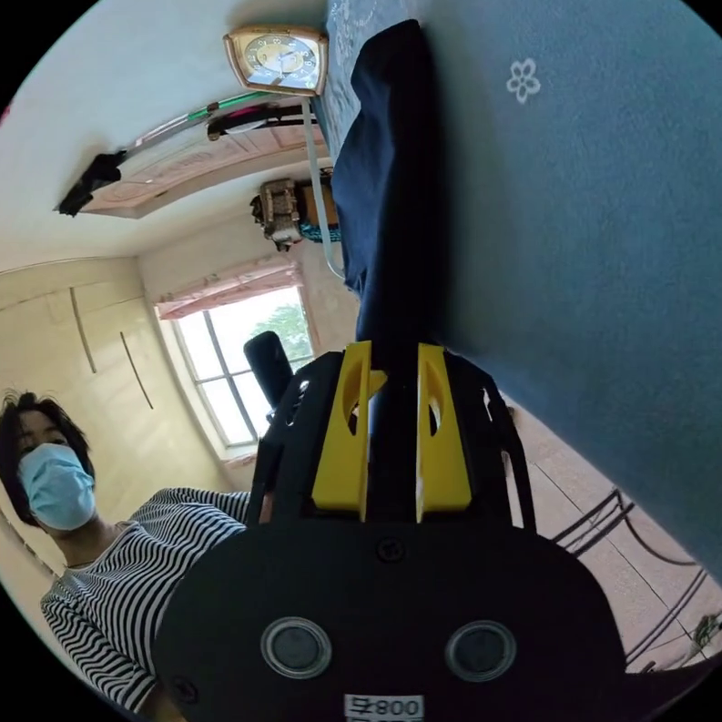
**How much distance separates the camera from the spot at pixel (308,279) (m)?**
5.32 meters

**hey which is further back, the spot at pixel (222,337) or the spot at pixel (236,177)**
The spot at pixel (222,337)

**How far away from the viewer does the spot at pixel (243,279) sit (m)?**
5.03 meters

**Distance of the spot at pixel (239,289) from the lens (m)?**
5.15 meters

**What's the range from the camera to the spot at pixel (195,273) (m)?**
4.78 meters

